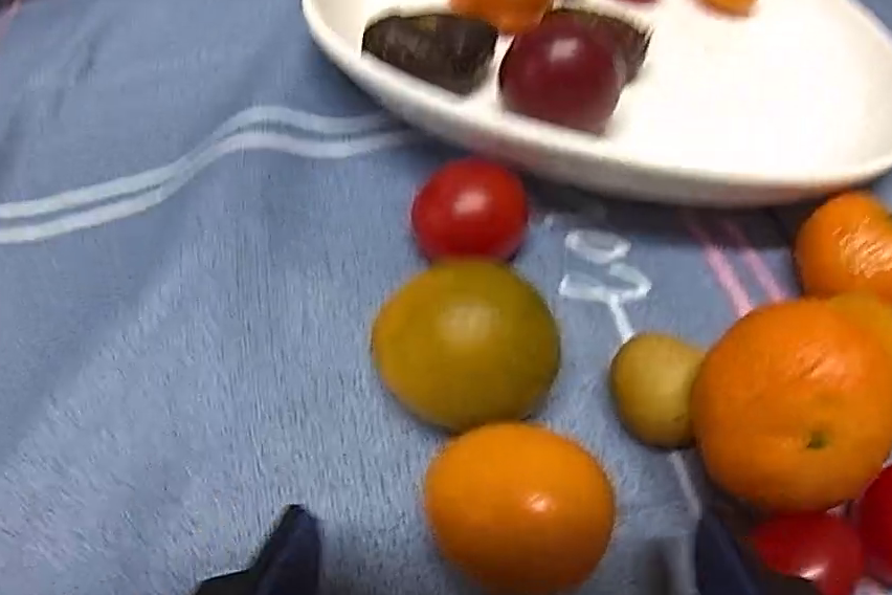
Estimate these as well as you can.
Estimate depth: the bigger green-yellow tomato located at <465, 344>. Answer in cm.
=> The camera is 12.9 cm from the bigger green-yellow tomato located at <465, 344>.
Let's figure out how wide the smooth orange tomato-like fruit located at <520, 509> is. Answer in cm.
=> My estimate is 3.7 cm.
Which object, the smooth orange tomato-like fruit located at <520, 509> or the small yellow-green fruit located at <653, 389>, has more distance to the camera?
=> The small yellow-green fruit is further away.
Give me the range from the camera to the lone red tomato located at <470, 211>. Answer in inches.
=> It's 6.4 in away.
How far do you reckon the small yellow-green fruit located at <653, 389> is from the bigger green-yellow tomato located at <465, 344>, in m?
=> It comes to 0.044 m.
